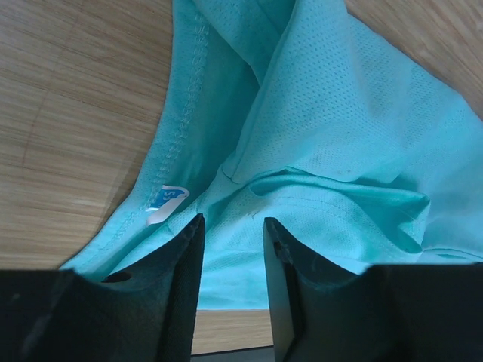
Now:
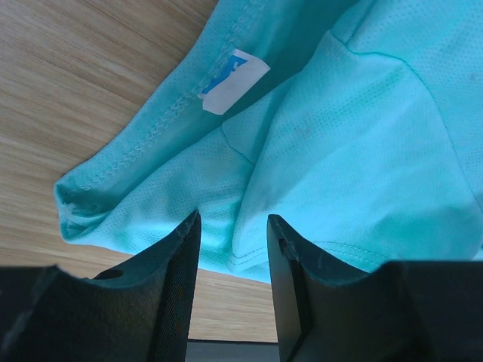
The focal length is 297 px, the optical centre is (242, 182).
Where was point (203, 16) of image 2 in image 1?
[138, 163]
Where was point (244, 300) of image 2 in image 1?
[226, 320]
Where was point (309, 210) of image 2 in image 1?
[256, 258]
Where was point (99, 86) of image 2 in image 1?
[73, 213]
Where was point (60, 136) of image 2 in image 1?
[52, 246]
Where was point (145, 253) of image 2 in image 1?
on the gripper
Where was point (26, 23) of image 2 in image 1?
[17, 192]
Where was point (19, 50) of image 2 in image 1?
[14, 206]
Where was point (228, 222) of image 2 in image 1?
hidden
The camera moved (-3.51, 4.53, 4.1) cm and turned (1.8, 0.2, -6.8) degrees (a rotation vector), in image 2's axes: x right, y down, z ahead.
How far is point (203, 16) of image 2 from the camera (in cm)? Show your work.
In image 1: (138, 163)
Lens distortion: small
Without the rotation = (138, 163) rotated by (-1.8, -0.2, 6.8) degrees = (139, 160)
Shift in y = 160 - 16 = 144 px
Pixels from centre = 160 - 182 = -22 px
Depth = (focal length × move down - pixels from centre × move ahead) / shift = (297 × 4.53 - (-22) × 4.1) / 144 = (1345.41 - (-90.2)) / 144 = 1435.61 / 144 = 10.0 cm
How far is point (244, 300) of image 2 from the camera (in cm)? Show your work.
In image 1: (226, 320)
Lens distortion: small
Without the rotation = (226, 320) rotated by (-1.8, -0.2, 6.8) degrees = (208, 329)
Shift in x = 208 - 244 = -36 px
Pixels from centre = 208 - 242 = -34 px
Depth = (focal length × move right - pixels from centre × move ahead) / shift = (297 × (-3.51) - (-34) × 4.1) / (-36) = (-1042.47 - (-139.4)) / (-36) = -903.07 / (-36) = 25.1 cm
